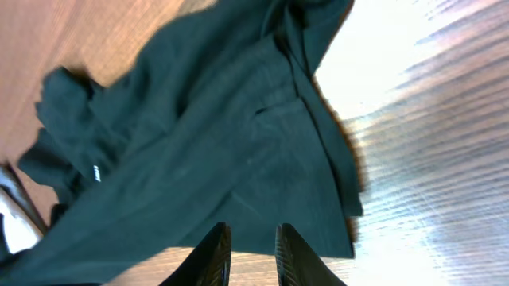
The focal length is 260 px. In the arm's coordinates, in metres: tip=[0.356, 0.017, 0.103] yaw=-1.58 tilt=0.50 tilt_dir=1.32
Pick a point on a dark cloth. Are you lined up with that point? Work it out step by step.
Dark cloth: pixel (207, 141)
Spot straight below the gripper: (323, 150)
Error right in the image ≈ -0.091 m
Error up in the image ≈ -0.003 m
Image right, in the arm's axes = (cos(yaw), sin(yaw)) = (cos(-1.58), sin(-1.58)) = (-0.009, -1.000)
Image up, in the arm's axes = (-sin(yaw), cos(yaw)) = (1.000, -0.009)
Move = error right × image right + error up × image up = -0.091 × (-0.009, -1.000) + (-0.003) × (1.000, -0.009) = (-0.002, 0.091) m
New position = tip + move = (0.356, 0.017) + (-0.002, 0.091) = (0.354, 0.108) m
Length of the move = √((-0.002)² + 0.091²) = 0.091 m
Lined up (within 0.02 m)? 0.091 ≥ 0.02, so no
